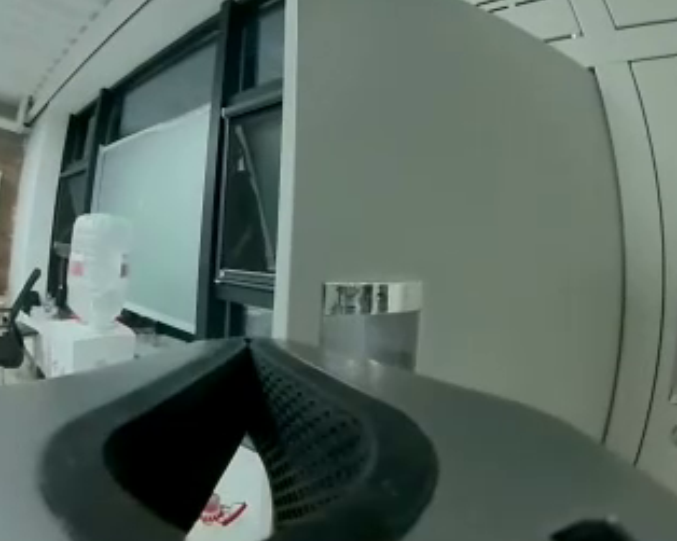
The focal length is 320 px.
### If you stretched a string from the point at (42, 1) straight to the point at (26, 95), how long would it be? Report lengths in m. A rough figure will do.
2.08

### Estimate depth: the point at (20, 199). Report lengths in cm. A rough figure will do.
264

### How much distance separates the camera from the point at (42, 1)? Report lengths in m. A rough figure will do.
1.13

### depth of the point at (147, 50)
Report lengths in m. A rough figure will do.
1.71

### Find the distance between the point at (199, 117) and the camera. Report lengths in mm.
1572

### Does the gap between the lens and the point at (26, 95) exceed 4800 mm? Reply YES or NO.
NO

